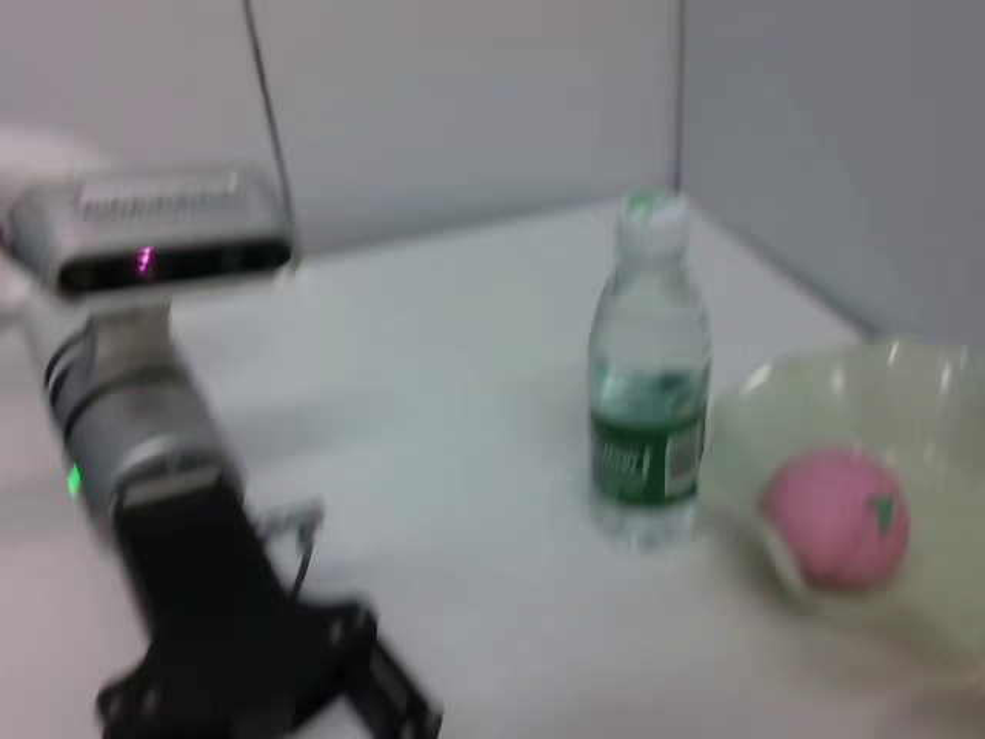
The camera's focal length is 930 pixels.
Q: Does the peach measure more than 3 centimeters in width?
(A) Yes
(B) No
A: (A)
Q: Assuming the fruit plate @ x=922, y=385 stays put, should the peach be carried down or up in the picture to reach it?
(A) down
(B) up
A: (B)
